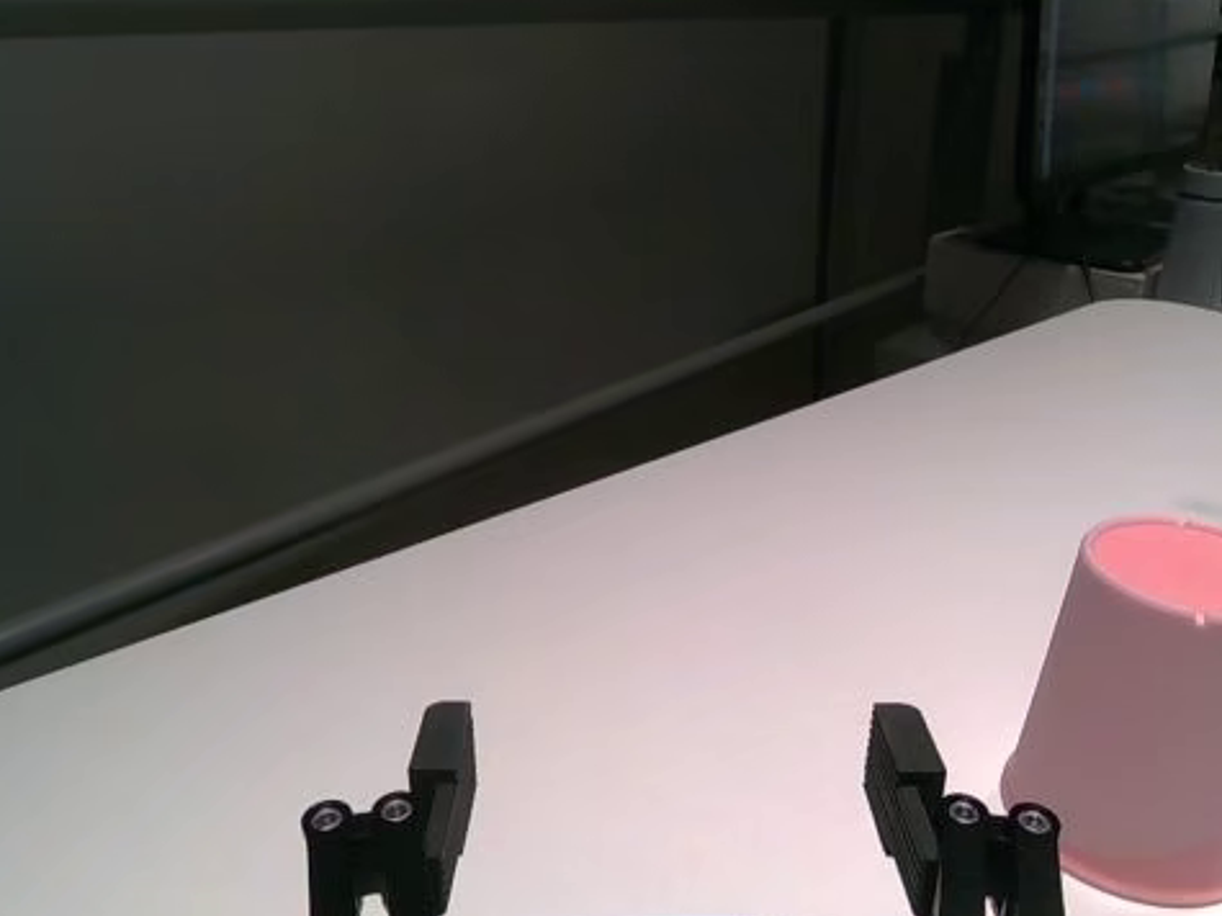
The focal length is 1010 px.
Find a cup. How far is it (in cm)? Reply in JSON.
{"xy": [1156, 711], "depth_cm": 23.9}
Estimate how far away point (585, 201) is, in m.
1.106
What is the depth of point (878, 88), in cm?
143.3
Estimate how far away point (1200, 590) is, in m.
0.240
